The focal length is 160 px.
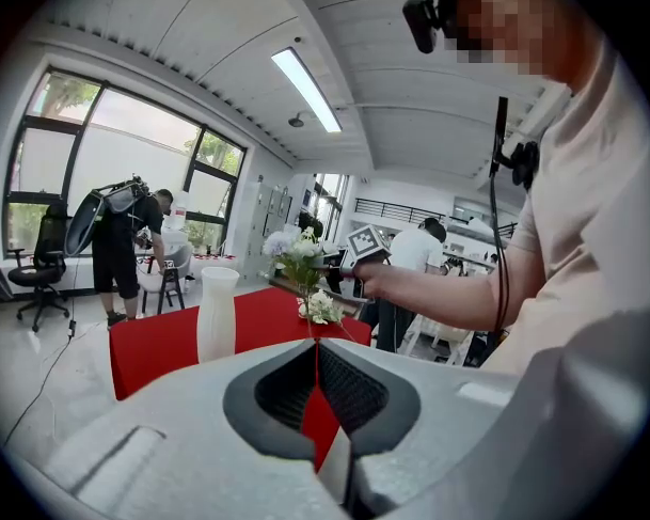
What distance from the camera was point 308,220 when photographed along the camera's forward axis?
3877 millimetres

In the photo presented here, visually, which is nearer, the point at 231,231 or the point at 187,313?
the point at 187,313

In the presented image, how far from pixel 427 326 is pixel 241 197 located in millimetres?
3367

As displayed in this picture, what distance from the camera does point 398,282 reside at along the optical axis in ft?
1.013

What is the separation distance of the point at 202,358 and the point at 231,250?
2901 mm

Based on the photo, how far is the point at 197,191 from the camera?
2175 millimetres

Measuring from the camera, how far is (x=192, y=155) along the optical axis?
1.788 m

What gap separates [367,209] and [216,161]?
4491 millimetres

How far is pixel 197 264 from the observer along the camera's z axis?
6.691 feet

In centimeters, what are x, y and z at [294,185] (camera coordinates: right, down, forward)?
(-75.5, -185.3, 373.9)

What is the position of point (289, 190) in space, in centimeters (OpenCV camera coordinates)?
(-84.1, -167.9, 366.5)

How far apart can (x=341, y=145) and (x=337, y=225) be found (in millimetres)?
2481

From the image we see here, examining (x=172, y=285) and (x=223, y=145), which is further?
(x=223, y=145)

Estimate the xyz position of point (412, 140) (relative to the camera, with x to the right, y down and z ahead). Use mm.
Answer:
(1331, -1793, 1948)

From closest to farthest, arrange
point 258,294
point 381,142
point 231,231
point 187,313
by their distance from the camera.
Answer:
point 187,313, point 258,294, point 381,142, point 231,231

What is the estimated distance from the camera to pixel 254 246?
2.717 metres

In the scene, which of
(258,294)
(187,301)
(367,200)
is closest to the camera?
(258,294)

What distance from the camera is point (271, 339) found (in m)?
0.486

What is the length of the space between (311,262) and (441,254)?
1.249 m

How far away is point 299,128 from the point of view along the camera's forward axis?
2.275 metres

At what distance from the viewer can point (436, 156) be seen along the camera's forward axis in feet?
6.909

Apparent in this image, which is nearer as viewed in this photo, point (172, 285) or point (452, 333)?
point (172, 285)

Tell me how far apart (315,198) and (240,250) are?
249.3 centimetres
